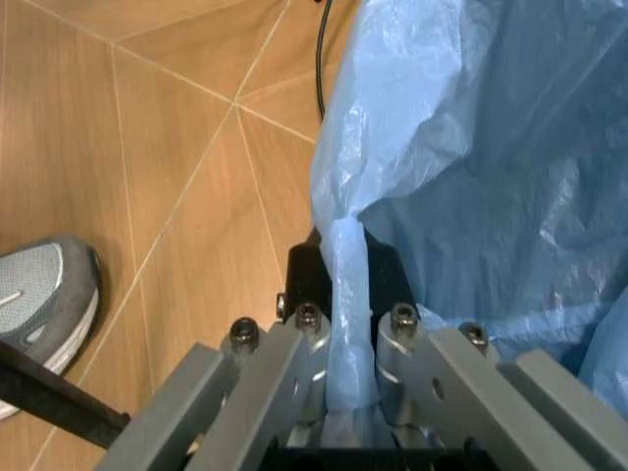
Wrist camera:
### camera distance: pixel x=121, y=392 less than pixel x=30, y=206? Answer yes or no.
Yes.

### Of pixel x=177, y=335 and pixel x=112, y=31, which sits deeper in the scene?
pixel x=112, y=31

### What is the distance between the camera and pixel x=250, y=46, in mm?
406

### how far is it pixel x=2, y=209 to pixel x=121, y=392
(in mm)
210

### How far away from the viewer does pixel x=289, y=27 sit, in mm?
416

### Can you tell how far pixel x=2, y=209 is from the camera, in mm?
335

